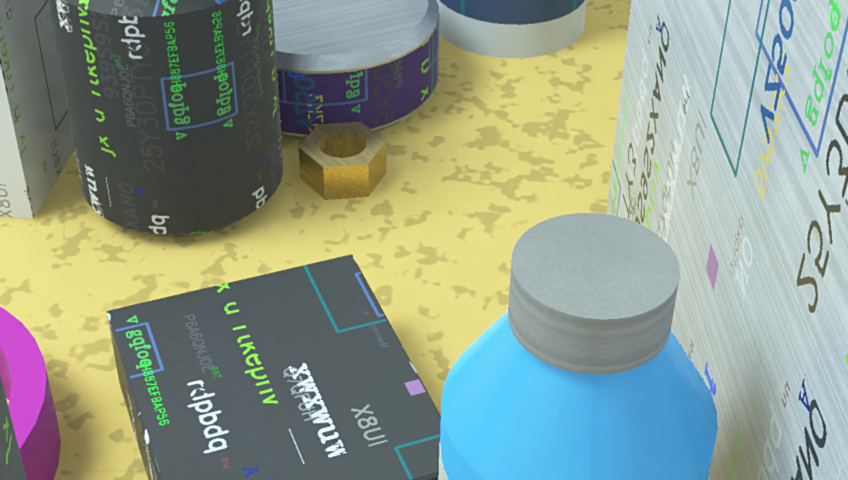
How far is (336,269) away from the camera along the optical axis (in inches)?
14.87

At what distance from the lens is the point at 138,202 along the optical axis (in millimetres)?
420

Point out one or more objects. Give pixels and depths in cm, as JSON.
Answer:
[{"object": "can", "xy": [354, 61], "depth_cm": 45.9}]

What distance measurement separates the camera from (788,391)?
0.813ft

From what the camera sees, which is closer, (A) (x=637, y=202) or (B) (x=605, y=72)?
(A) (x=637, y=202)

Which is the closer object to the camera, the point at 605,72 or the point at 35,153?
the point at 35,153

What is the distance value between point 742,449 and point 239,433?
4.78 inches

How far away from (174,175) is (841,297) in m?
0.243

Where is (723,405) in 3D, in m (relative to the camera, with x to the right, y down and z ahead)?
(0.065, 0.036, 0.292)

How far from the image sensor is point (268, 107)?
423 millimetres

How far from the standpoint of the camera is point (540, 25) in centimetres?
51.8

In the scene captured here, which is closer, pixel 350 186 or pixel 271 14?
pixel 271 14

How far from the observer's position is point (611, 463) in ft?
0.789

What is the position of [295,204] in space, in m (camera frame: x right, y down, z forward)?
(-0.043, -0.012, 0.449)

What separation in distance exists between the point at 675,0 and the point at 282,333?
0.434 ft

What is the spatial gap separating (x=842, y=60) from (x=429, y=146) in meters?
0.269

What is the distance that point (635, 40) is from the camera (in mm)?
372

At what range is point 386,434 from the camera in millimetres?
328
